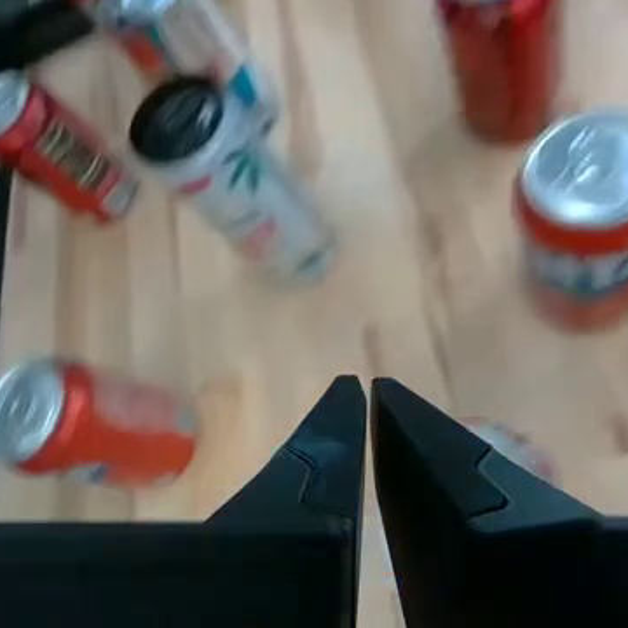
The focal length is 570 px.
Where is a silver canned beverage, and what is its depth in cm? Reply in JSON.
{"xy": [199, 147], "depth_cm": 26.5}
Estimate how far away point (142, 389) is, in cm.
34.7
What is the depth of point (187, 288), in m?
0.43
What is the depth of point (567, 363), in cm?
31.6
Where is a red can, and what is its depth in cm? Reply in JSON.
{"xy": [599, 194], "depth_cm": 21.8}
